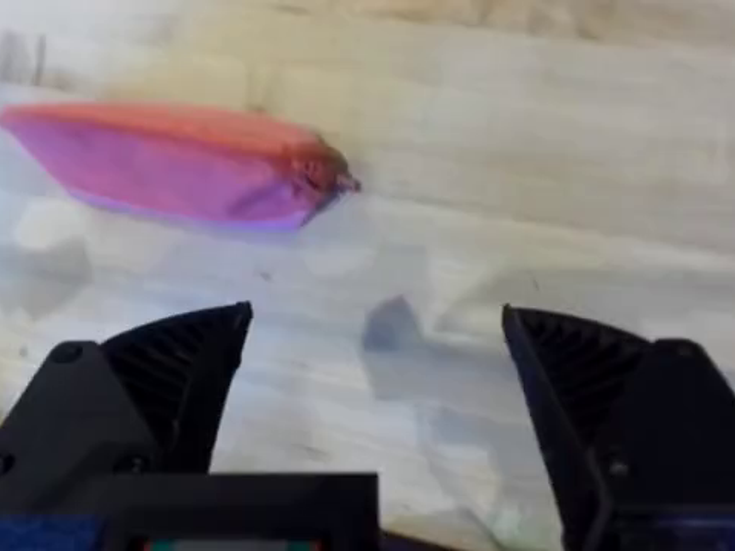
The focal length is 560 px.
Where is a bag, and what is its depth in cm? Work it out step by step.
Location: (167, 159)
Edges: (19, 143), (355, 182)
Apparent span = sqrt((355 - 19)^2 + (182 - 143)^2) = 338 px
True span: about 23.5 cm
Depth = focal length * true span / apparent span = 560 * 23.5 / 338 = 38.9 cm
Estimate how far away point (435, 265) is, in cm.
41.3
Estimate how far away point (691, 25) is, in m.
0.390
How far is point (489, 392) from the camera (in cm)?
40.3
